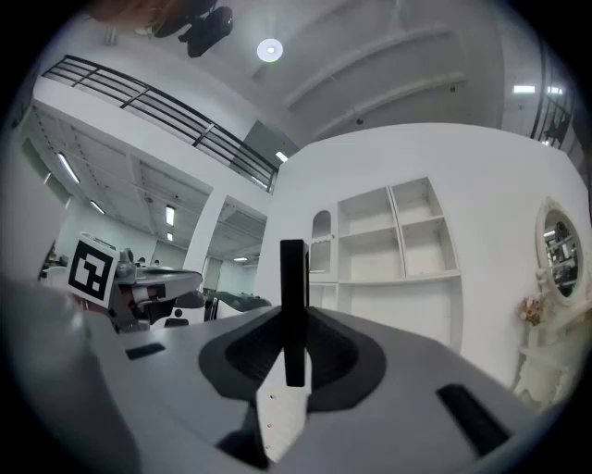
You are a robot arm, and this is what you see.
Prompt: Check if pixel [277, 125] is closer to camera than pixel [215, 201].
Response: no

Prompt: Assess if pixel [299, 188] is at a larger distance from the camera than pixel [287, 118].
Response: no

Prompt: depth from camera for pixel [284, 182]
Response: 245 centimeters

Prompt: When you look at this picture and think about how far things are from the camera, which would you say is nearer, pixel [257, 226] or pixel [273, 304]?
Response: pixel [273, 304]

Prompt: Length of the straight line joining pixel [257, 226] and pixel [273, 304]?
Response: 186 centimeters

